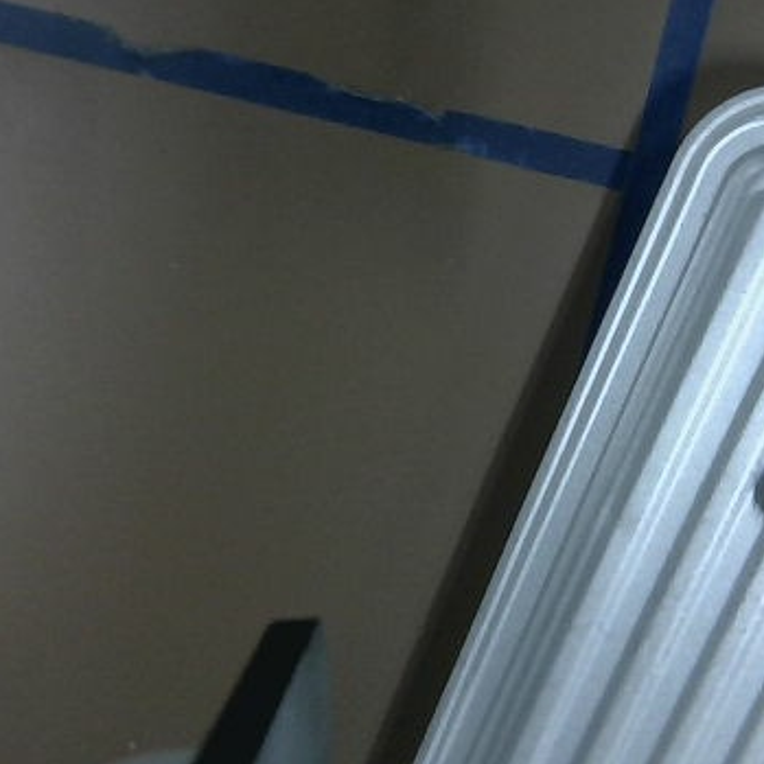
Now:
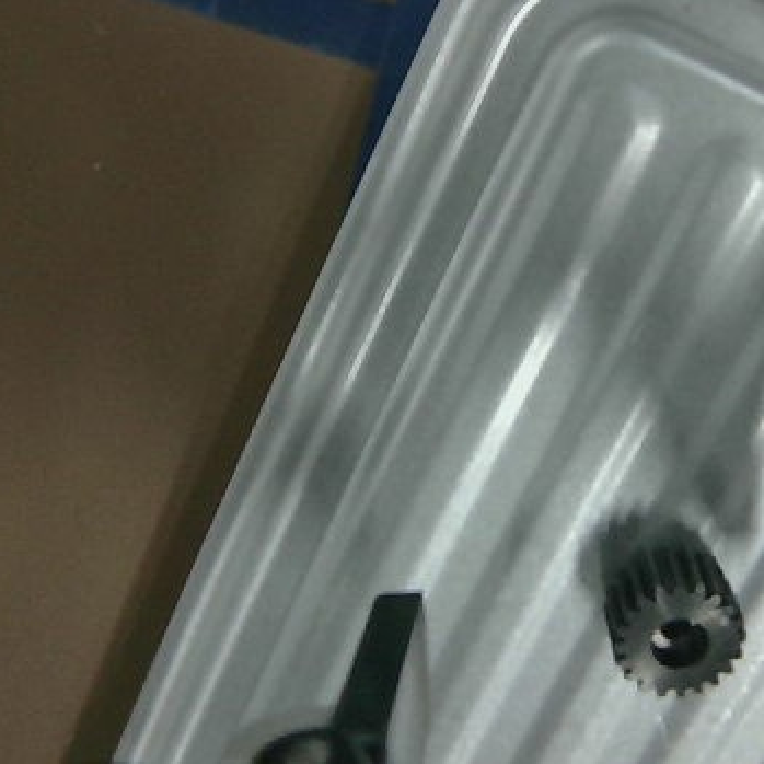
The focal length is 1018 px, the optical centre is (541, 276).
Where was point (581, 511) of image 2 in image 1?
[754, 456]
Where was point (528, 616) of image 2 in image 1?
[724, 526]
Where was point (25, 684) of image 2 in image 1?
[394, 596]
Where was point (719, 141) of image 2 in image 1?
out of view
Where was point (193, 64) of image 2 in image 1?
[509, 196]
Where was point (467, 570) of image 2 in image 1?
[684, 499]
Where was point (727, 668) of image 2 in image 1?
out of view
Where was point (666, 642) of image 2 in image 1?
out of view
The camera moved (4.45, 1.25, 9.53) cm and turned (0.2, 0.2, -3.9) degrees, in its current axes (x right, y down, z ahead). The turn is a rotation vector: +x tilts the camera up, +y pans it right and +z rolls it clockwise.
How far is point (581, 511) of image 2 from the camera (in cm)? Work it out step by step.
Same point in image 1: (754, 456)
Lens distortion: small
With the camera's turn undone = (754, 456) rotated by (-0.2, -0.2, 3.9) degrees = (738, 473)
Parallax in x = 738 - 581 = 157 px
Pixels from centre = 738 - 541 = 197 px
Depth = (focal length × move right - pixels from centre × move ahead) / parallax = (1018 × 4.45 - 197 × 9.53) / 157 = (4530.1 - 1877.41) / 157 = 2652.69 / 157 = 16.9 cm
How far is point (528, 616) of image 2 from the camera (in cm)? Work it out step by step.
Same point in image 1: (724, 526)
Lens distortion: small
With the camera's turn undone = (724, 526) rotated by (-0.2, -0.2, 3.9) degrees = (703, 541)
Parallax in x = 703 - 528 = 175 px
Pixels from centre = 703 - 541 = 162 px
Depth = (focal length × move right - pixels from centre × move ahead) / parallax = (1018 × 4.45 - 162 × 9.53) / 175 = (4530.1 - 1543.86) / 175 = 2986.24 / 175 = 17.1 cm
